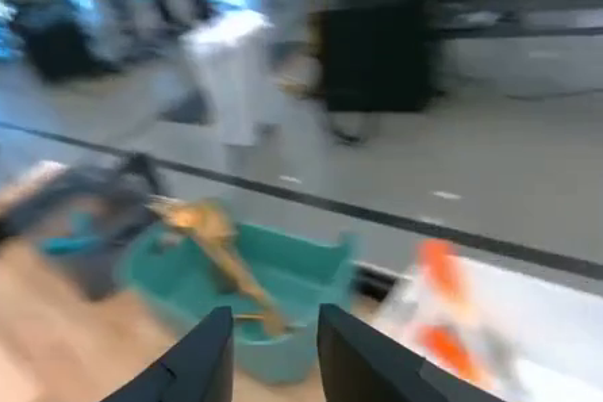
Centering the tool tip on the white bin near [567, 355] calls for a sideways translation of 21.9 cm right.
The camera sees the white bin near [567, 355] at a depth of 30.4 cm.
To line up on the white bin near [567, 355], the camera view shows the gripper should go down.
